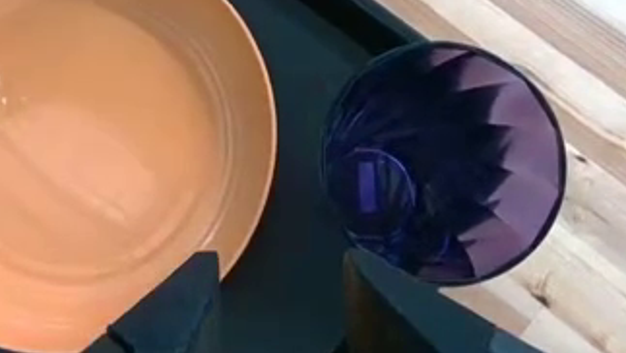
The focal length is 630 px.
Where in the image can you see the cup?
(442, 187)

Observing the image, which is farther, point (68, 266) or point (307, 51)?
point (307, 51)

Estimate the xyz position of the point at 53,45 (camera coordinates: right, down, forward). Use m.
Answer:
(-0.167, -0.084, 0.384)

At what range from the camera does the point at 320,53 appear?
40.3 centimetres

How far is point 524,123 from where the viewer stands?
0.838 feet

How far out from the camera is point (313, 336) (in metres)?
0.385

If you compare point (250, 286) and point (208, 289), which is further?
point (250, 286)

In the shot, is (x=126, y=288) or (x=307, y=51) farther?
(x=307, y=51)

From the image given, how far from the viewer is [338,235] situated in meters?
0.393

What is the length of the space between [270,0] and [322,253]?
164 millimetres

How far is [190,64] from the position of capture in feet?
1.266

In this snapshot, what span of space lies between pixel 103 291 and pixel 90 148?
0.295ft

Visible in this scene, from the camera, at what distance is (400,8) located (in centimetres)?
41.2

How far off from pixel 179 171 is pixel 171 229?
36 mm

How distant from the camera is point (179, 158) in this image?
382 millimetres

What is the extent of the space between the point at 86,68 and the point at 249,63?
0.109m

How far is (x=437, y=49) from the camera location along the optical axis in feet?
0.802

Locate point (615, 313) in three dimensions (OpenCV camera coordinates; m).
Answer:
(0.178, 0.082, 0.402)
